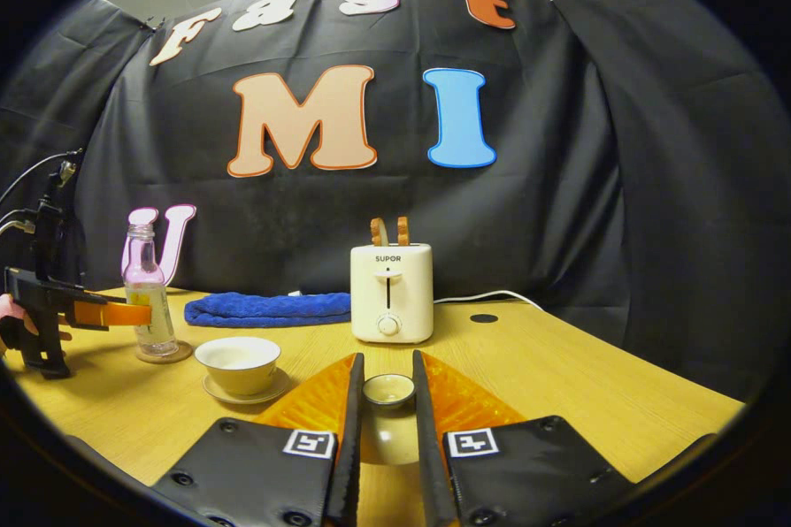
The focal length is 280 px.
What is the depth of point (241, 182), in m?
0.671
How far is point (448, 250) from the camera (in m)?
0.658
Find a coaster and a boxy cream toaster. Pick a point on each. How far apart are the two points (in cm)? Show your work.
Coaster: pixel (211, 386), depth ≈ 21.1 cm
Boxy cream toaster: pixel (393, 269), depth ≈ 40.9 cm
Gap in the image plane ≈ 22.7 cm
Depth gap = 40.9 − 21.1 = 19.8 cm
Distance = √(gap in the image plane² + depth gap²) = √(22.7² + 19.8²) = 30.1 cm
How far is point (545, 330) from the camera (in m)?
0.411
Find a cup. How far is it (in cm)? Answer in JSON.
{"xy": [239, 357], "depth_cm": 24.4}
